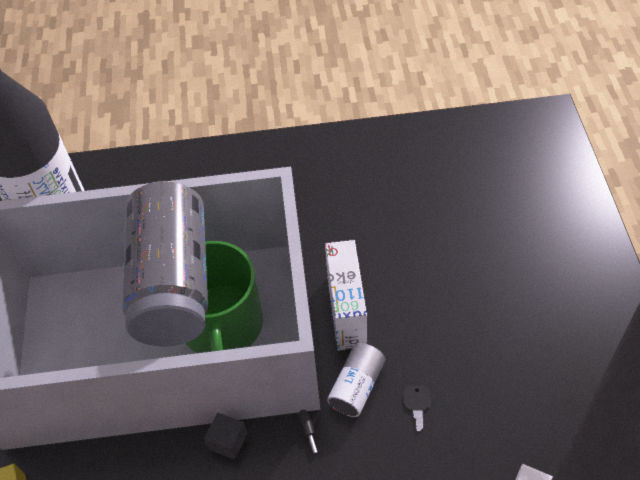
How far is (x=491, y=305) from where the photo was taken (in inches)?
32.79

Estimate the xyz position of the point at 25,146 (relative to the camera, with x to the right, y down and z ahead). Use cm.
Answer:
(-26.4, -8.4, 73.8)

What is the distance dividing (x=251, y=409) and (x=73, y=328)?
21.3 centimetres

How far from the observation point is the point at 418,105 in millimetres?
2236

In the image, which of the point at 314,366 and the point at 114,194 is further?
the point at 114,194

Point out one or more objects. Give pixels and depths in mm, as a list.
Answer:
- key (417, 402): 773 mm
- battery (356, 379): 757 mm

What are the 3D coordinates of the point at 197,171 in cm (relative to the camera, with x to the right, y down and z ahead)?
(-14.2, -7.9, 95.3)

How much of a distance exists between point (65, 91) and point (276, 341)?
1738mm

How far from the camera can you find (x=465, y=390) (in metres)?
0.781

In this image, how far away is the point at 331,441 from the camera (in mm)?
758

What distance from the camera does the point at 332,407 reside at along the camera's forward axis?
777mm

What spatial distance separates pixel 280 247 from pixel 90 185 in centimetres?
24.2

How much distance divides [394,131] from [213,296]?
30.1cm

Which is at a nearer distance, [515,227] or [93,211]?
[93,211]

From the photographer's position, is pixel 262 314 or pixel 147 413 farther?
pixel 262 314

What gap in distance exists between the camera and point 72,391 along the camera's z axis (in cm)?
68.8

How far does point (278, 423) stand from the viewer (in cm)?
77.1

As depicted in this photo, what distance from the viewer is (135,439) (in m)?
0.768
